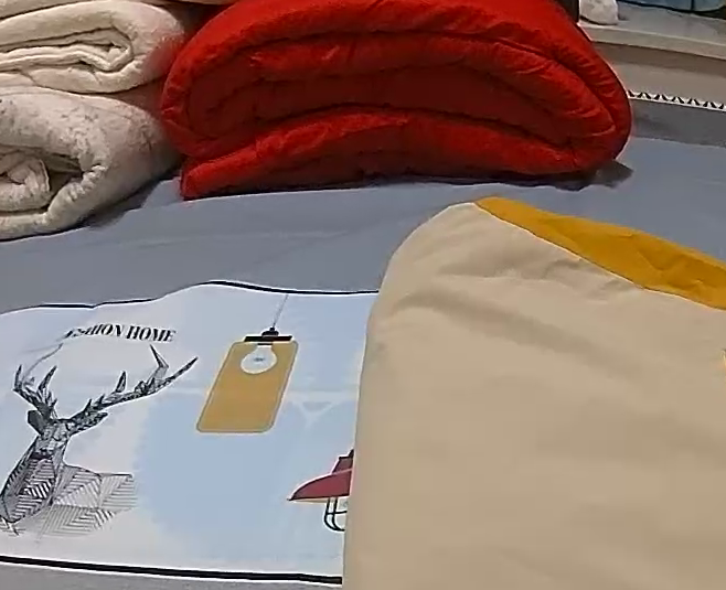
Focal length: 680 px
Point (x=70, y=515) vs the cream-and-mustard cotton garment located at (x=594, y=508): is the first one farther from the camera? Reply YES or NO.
YES
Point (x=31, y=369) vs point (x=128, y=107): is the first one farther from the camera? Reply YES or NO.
NO
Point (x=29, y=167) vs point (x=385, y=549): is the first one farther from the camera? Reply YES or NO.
YES
